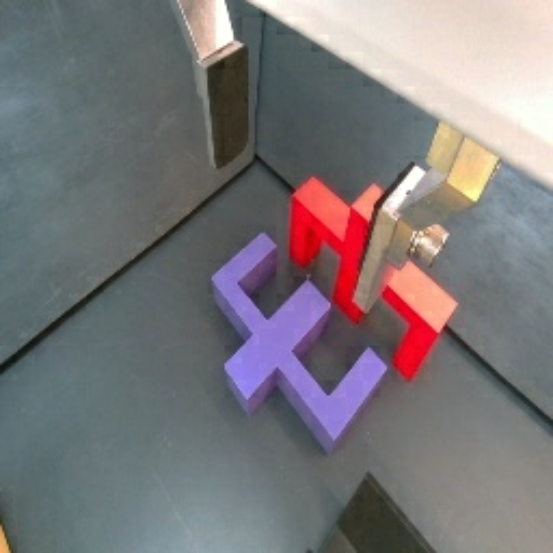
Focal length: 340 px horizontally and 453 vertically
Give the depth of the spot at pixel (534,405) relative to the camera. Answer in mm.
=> Approx. 298 millimetres.
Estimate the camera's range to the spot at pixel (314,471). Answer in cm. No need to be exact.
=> Approx. 27 centimetres.
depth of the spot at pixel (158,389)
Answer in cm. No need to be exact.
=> Approx. 30 centimetres.
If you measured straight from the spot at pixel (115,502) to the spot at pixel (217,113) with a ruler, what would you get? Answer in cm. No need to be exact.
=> Approx. 23 centimetres.
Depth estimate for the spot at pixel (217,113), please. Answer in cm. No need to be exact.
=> Approx. 16 centimetres.
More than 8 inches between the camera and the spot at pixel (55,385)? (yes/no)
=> Yes.
